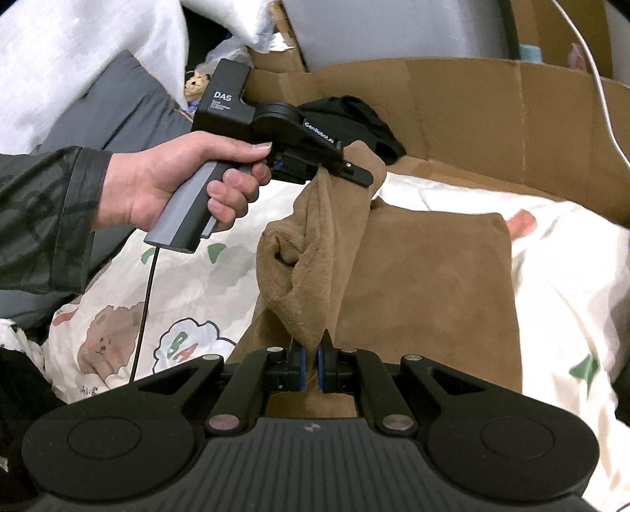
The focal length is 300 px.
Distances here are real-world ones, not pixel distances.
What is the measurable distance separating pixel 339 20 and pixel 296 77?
197mm

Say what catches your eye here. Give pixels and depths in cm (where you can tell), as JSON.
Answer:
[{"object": "white printed bedsheet", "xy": [562, 299], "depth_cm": 23.5}, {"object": "brown fleece garment", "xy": [435, 283]}]

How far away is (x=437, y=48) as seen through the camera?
0.416 metres

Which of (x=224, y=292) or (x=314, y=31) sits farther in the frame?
(x=314, y=31)

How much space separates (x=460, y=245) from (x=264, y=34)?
69.1 centimetres

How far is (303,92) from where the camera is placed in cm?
69.6

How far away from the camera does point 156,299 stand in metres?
0.473

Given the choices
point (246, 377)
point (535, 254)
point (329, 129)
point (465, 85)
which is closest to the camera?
point (246, 377)

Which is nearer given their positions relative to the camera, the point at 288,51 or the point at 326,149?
the point at 326,149

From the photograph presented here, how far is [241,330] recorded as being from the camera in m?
0.366

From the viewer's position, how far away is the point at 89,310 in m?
0.534

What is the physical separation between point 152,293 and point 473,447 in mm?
557

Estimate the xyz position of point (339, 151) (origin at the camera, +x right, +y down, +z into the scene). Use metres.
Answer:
(0.020, -0.085, 0.233)

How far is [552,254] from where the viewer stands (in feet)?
0.909

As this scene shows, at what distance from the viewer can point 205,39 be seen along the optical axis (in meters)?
0.747

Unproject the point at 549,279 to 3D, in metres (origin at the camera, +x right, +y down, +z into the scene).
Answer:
(0.266, 0.023, 0.258)

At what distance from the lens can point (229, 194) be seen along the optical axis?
0.749 feet

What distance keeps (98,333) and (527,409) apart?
2.144 feet
